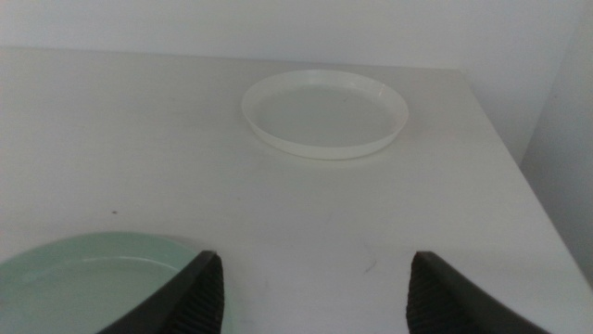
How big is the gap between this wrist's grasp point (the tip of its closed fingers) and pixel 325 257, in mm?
210

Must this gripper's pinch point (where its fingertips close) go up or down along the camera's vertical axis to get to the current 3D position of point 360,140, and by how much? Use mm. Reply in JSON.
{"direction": "up", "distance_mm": 60}

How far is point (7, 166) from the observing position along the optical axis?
0.39m

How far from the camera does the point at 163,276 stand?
0.30 m

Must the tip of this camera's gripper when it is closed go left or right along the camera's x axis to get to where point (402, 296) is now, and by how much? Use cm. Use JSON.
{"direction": "right", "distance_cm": 6.9}

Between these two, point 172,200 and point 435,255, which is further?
point 172,200

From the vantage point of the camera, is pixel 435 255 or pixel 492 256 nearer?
pixel 435 255

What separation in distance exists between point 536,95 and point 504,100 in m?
0.05

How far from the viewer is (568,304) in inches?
11.65

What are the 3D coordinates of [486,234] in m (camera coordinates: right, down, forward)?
(0.158, 0.056, 0.349)

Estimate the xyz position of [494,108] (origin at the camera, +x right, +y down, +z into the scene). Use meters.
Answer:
(0.309, -0.091, 0.659)

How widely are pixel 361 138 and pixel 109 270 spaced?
28.5 cm

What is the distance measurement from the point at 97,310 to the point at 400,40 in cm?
51.7

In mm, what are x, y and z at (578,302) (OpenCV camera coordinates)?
(200, 97, 297)

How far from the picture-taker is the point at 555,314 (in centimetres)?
28.9

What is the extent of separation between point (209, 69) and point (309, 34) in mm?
152

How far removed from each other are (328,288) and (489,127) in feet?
1.03

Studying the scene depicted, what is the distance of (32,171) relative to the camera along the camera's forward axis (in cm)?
38.5

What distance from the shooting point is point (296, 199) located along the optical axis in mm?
379

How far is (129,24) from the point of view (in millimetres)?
605

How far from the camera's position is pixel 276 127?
0.48m

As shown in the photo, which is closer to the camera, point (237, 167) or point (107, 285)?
point (107, 285)

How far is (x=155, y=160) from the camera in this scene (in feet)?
1.37

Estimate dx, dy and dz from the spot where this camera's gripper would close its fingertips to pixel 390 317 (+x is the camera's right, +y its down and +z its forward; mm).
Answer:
(57, 71, 166)

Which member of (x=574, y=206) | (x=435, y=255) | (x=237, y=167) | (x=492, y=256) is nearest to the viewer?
(x=435, y=255)

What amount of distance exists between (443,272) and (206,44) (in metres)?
0.59

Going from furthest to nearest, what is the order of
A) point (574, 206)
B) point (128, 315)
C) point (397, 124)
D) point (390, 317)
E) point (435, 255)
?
point (574, 206) > point (397, 124) > point (390, 317) > point (435, 255) > point (128, 315)
